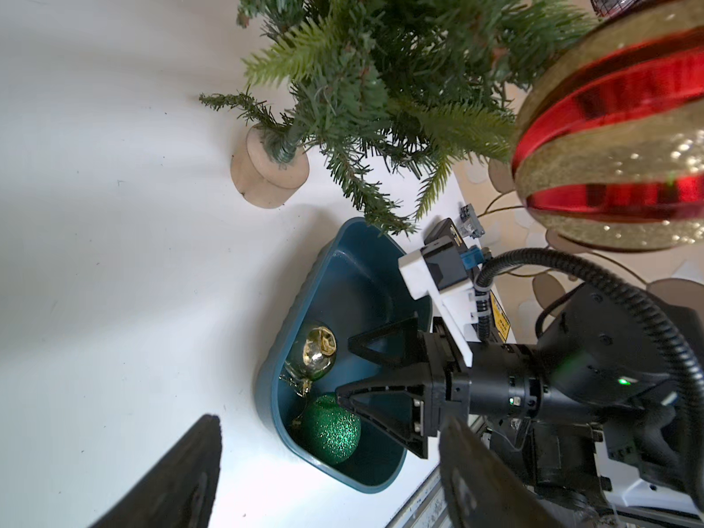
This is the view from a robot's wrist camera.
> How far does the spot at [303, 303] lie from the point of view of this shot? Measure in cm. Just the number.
27
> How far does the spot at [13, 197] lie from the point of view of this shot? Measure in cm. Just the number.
20
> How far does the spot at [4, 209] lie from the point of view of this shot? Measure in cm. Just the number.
19
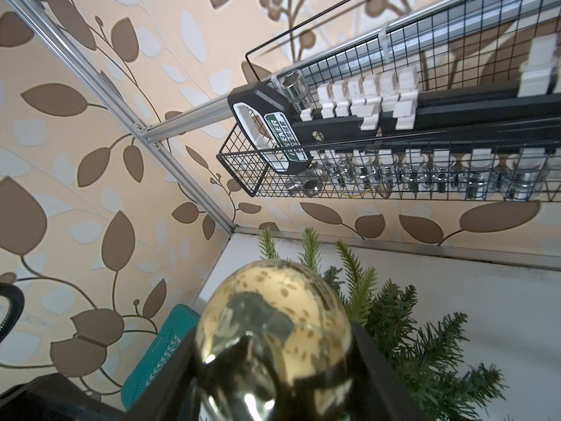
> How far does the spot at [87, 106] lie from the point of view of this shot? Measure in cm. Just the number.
58
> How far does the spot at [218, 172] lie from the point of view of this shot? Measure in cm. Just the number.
68
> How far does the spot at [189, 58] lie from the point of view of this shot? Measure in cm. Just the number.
43
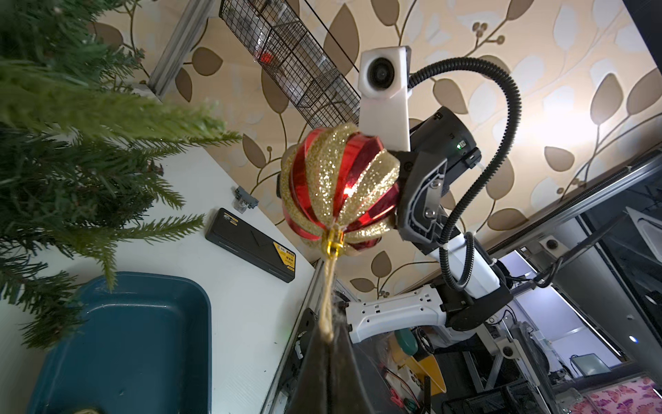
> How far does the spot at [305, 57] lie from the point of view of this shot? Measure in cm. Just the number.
58
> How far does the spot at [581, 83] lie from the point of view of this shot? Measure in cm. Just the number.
54
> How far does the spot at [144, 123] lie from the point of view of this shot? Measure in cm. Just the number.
8
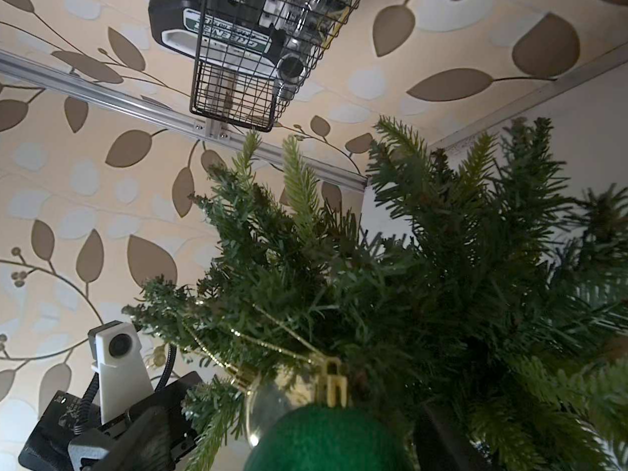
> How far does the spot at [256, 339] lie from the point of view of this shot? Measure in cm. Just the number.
15
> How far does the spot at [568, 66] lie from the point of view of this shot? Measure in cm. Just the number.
43
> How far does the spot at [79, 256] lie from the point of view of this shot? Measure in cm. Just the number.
72
